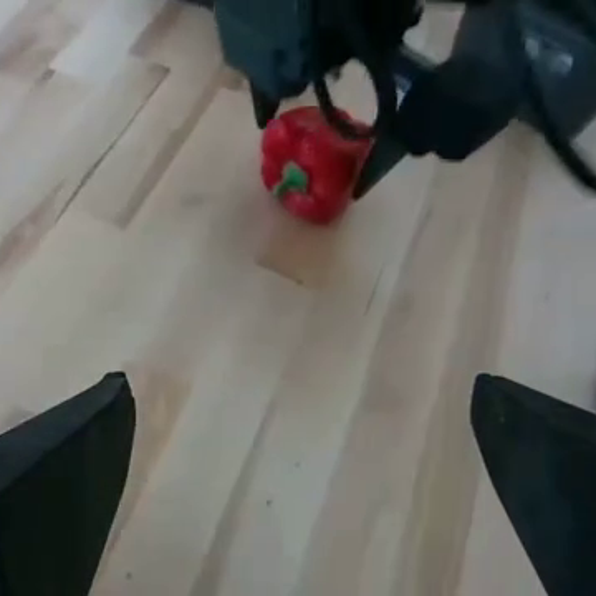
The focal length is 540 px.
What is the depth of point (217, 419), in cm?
30.6
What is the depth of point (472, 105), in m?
0.24
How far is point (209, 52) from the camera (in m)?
0.45
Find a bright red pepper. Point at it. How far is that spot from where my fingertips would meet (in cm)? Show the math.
Where the fingertips would meet: at (307, 397), depth ~ 11.0 cm
Bright red pepper: at (310, 159), depth ~ 32.9 cm
Ahead = object depth - fingertip depth = 32.9 - 11.0 = 21.9 cm
Right of the fingertips ~ 2.2 cm
Down from the fingertips ~ -10.8 cm
Total distance = sqrt(ahead**2 + right**2 + down**2) = sqrt(21.9**2 + 2.2**2 + (-10.8)**2) = 24.5 cm
